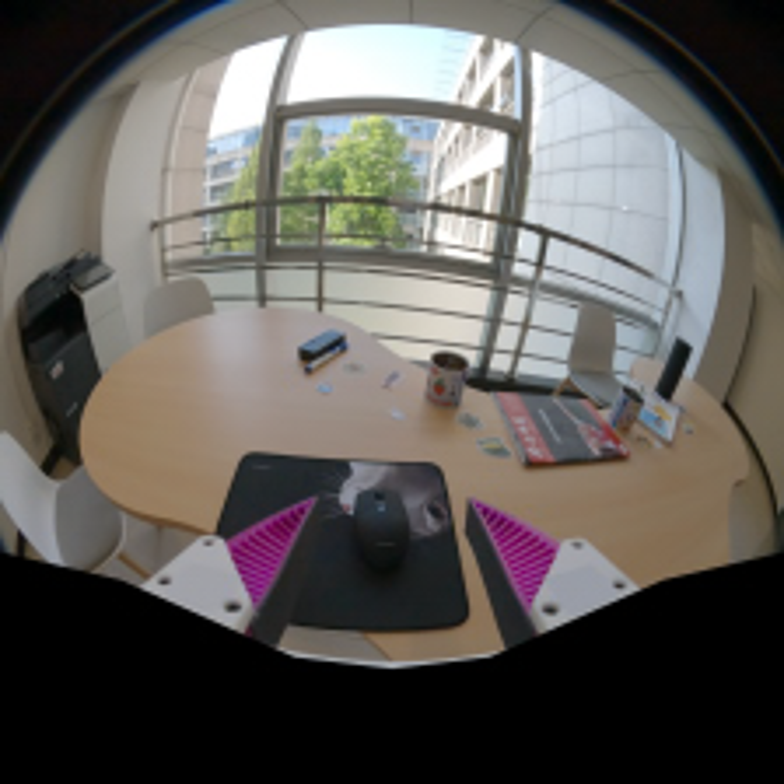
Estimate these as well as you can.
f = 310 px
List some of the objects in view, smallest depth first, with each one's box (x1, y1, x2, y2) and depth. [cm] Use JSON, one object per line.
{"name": "black mouse pad", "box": [217, 452, 469, 630], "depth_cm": 27.5}
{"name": "black computer mouse", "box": [354, 490, 410, 570], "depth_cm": 31.5}
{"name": "mug", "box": [609, 385, 644, 430], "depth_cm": 52.1}
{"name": "mug", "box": [427, 350, 469, 406], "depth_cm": 53.7}
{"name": "red and black magazine", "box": [494, 392, 630, 466], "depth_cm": 53.8}
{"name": "white chair", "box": [144, 276, 214, 336], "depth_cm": 106.6}
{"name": "white chair", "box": [553, 304, 620, 406], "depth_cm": 143.0}

